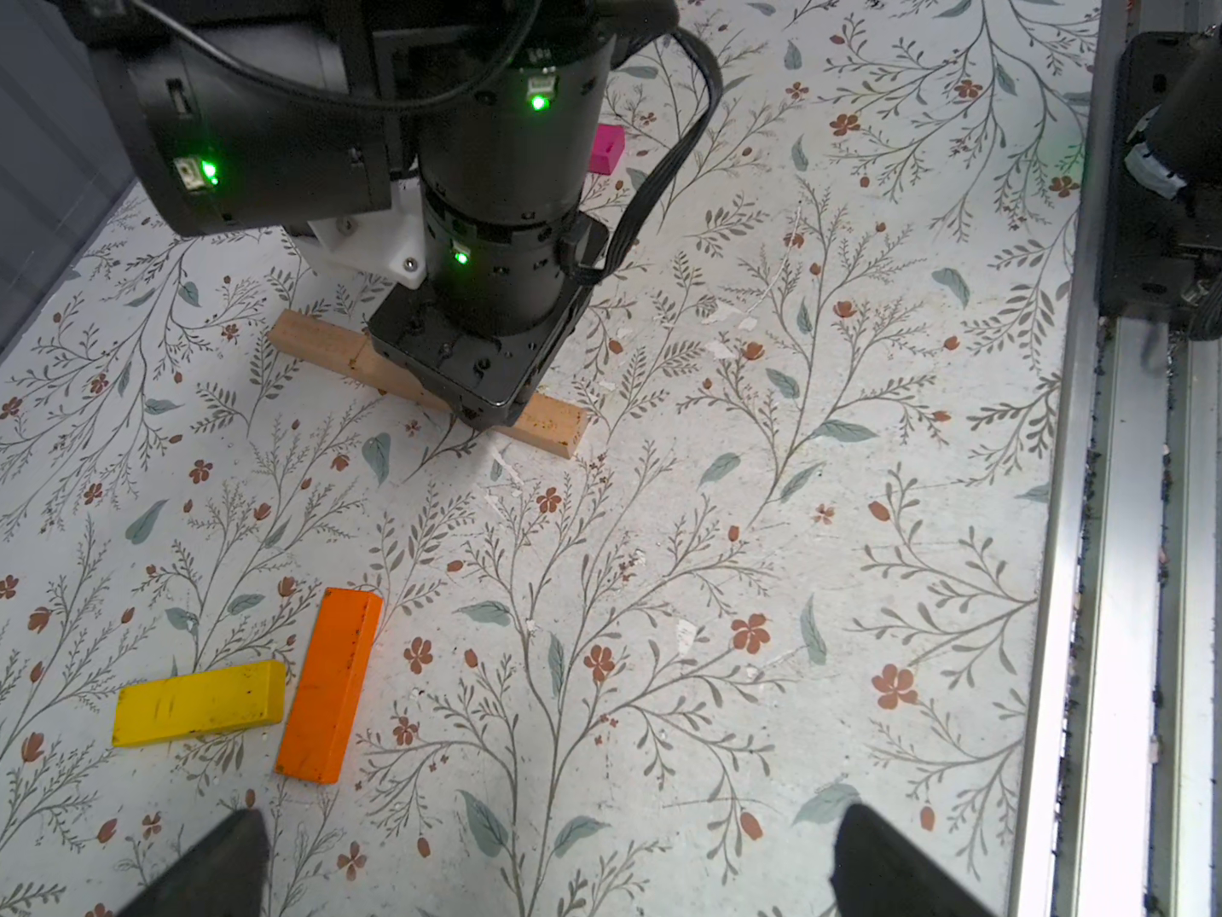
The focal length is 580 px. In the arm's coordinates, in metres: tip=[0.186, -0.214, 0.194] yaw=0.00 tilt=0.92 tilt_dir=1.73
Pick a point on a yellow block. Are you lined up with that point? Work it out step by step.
Yellow block: pixel (230, 698)
Spot straight below the gripper: (630, 808)
Offset right in the picture ≈ -0.201 m
Offset up in the picture ≈ 0.049 m
Picture right, in the arm's axes = (cos(yaw), sin(yaw)) = (cos(0.00), sin(0.00)) = (1.000, 0.000)
Picture up, in the arm's axes = (-sin(yaw), cos(yaw)) = (0.000, 1.000)
Move = offset right × picture right + offset up × picture up = -0.201 × (1.000, 0.000) + 0.049 × (0.000, 1.000) = (-0.201, 0.049) m
Goal = tip + move = (0.186, -0.214) + (-0.201, 0.049) = (-0.015, -0.165) m
Length of the move = √((-0.201)² + 0.049²) = 0.207 m
Lined up (within 0.02 m)? 0.207 ≥ 0.02, so no
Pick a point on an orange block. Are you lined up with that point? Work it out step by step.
Orange block: pixel (350, 612)
Spot straight below the gripper: (630, 808)
Offset right in the picture ≈ -0.140 m
Offset up in the picture ≈ 0.087 m
Picture right, in the arm's axes = (cos(yaw), sin(yaw)) = (cos(0.00), sin(0.00)) = (1.000, 0.000)
Picture up, in the arm's axes = (-sin(yaw), cos(yaw)) = (0.000, 1.000)
Move = offset right × picture right + offset up × picture up = -0.140 × (1.000, 0.000) + 0.087 × (0.000, 1.000) = (-0.140, 0.087) m
Goal = tip + move = (0.186, -0.214) + (-0.140, 0.087) = (0.046, -0.127) m
Length of the move = √((-0.140)² + 0.087²) = 0.165 m
Lined up (within 0.02 m)? 0.165 ≥ 0.02, so no
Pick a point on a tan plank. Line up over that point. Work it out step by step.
Tan plank: pixel (548, 428)
Spot straight below the gripper: (630, 808)
Offset right in the picture ≈ -0.032 m
Offset up in the picture ≈ 0.179 m
Picture right, in the arm's axes = (cos(yaw), sin(yaw)) = (cos(0.00), sin(0.00)) = (1.000, 0.000)
Picture up, in the arm's axes = (-sin(yaw), cos(yaw)) = (0.000, 1.000)
Move = offset right × picture right + offset up × picture up = -0.032 × (1.000, 0.000) + 0.179 × (0.000, 1.000) = (-0.032, 0.179) m
Goal = tip + move = (0.186, -0.214) + (-0.032, 0.179) = (0.154, -0.035) m
Length of the move = √((-0.032)² + 0.179²) = 0.182 m
Lined up to begin with (within 0.02 m)? 0.182 ≥ 0.02, so no
